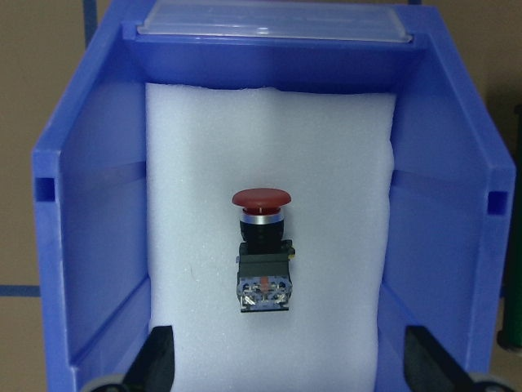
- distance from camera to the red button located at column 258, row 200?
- 24.1 cm.
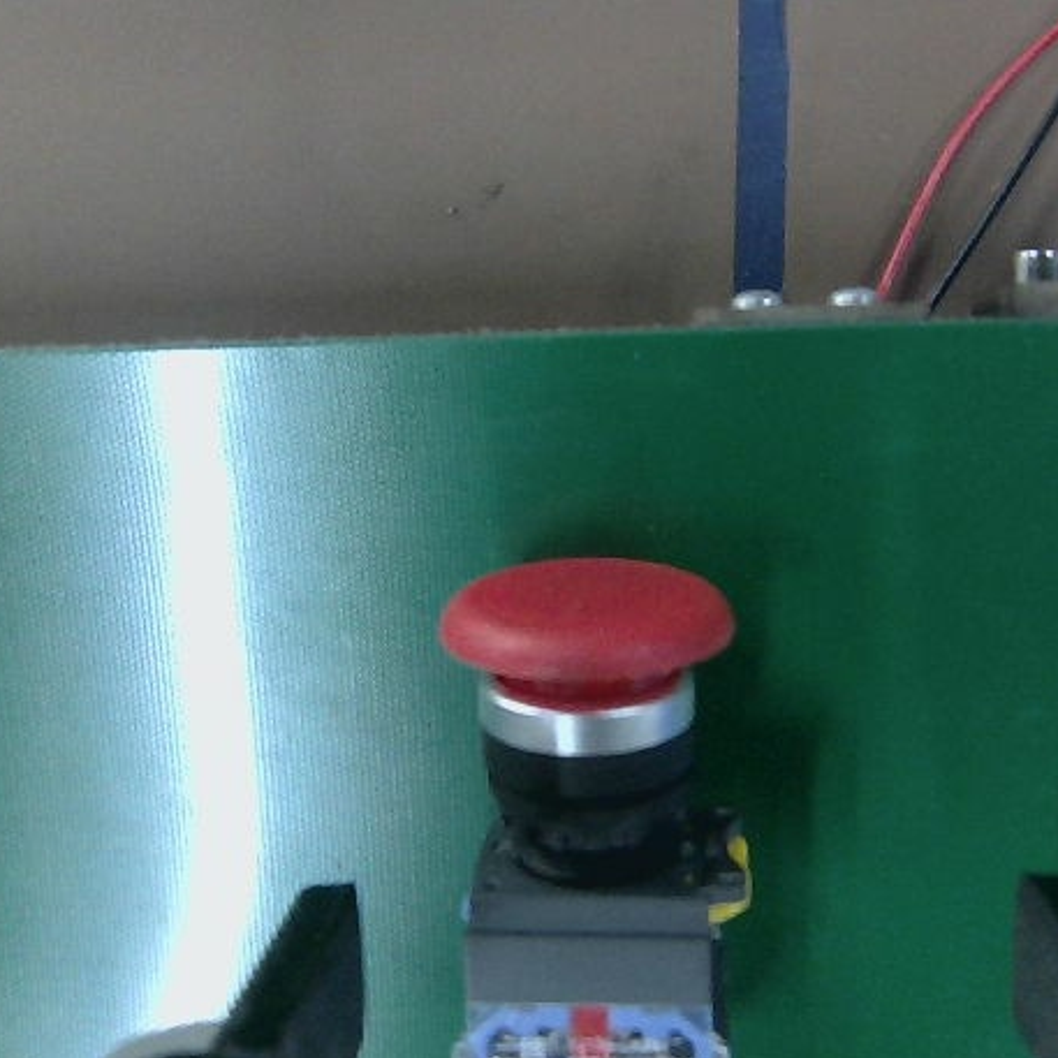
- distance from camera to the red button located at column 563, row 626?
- 14.2 cm.
